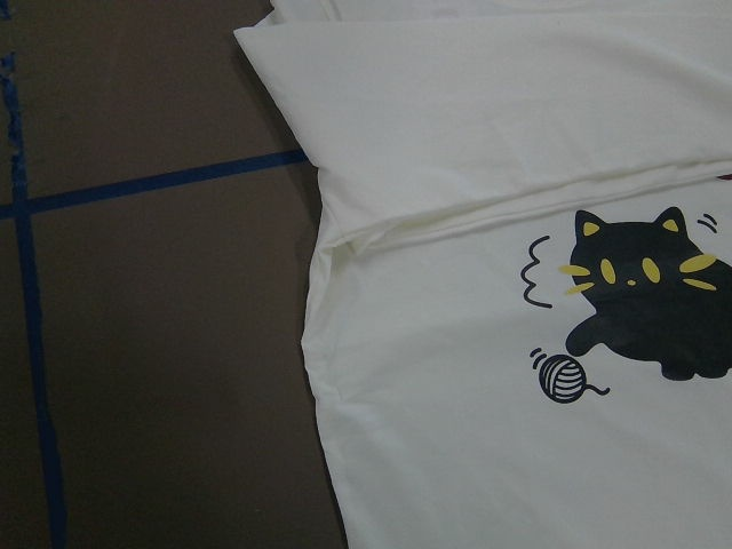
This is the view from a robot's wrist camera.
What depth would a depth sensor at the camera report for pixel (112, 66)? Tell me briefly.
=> About 373 mm.
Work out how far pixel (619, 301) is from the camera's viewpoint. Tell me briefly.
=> That's 360 mm.
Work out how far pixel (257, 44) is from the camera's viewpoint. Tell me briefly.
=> I'd say 380 mm.
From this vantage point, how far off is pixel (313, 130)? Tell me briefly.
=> About 368 mm.
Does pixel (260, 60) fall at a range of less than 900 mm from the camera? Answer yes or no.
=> yes
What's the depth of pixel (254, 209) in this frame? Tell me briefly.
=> Around 358 mm.
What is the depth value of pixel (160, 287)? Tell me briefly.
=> It's roughly 341 mm from the lens.
